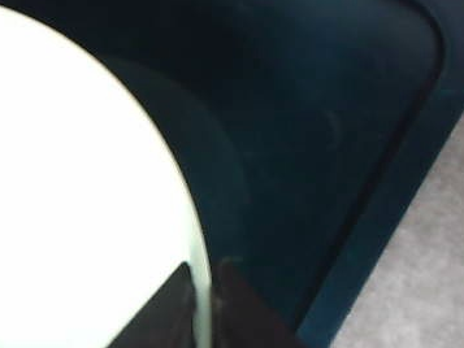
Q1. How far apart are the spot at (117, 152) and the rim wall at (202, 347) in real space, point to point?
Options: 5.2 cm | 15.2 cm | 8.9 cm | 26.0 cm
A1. 5.2 cm

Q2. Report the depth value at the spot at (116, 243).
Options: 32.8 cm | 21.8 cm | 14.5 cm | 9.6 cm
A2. 14.5 cm

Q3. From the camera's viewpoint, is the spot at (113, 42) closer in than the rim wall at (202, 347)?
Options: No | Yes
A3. No

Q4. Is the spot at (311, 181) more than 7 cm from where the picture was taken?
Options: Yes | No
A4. Yes

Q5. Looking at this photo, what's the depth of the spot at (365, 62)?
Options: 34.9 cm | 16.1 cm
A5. 16.1 cm

